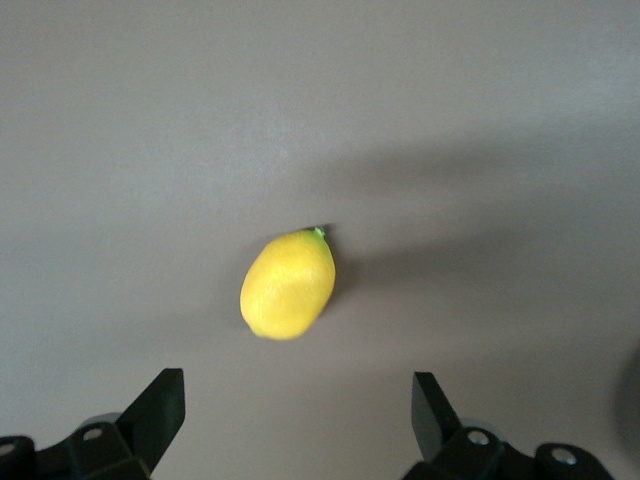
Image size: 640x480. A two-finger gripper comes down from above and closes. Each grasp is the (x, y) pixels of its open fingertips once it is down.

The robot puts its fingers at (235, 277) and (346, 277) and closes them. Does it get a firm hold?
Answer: Yes

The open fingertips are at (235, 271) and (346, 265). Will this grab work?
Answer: Yes

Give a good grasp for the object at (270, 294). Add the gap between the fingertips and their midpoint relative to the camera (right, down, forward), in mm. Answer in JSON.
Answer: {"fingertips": [[243, 254], [338, 305]], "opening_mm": 84, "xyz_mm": [-25, 28, 301]}

